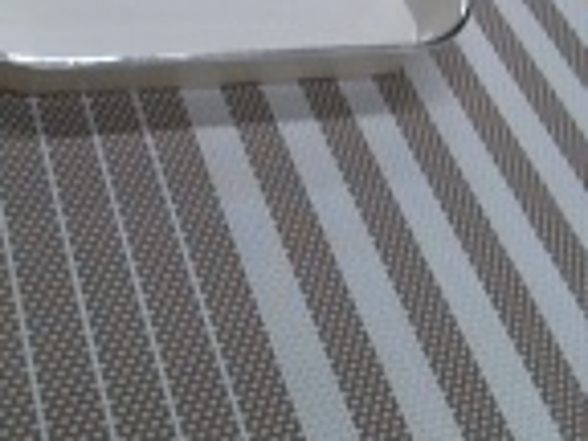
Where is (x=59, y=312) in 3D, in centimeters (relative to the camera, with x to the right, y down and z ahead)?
(-4.9, 1.9, 18.0)

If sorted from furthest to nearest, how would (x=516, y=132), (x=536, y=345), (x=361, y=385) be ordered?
(x=516, y=132), (x=536, y=345), (x=361, y=385)

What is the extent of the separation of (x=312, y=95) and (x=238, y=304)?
0.069 metres

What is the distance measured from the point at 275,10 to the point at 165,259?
0.093 m

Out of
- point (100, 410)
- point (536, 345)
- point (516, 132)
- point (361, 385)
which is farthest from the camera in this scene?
point (516, 132)

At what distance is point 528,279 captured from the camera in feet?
0.735

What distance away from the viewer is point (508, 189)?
9.42 inches

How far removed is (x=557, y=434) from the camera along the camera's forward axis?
0.201 m

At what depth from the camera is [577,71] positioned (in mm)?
278

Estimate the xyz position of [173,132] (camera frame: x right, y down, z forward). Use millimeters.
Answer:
(-30, -22, 216)

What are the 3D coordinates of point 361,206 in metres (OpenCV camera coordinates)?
(0.016, -0.004, 0.221)

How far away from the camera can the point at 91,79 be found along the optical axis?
0.206 m

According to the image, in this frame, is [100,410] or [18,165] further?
[18,165]

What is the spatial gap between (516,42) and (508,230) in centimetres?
7.4

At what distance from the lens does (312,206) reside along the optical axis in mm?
216

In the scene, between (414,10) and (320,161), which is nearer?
(320,161)

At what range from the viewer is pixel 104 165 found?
20.4cm

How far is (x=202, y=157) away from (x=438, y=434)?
0.269 ft

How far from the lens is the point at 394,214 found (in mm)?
222

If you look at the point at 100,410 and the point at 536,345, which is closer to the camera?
the point at 100,410

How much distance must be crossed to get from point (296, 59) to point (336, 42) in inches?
1.30

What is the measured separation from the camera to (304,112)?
23.3 centimetres

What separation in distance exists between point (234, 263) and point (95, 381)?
4.3 cm
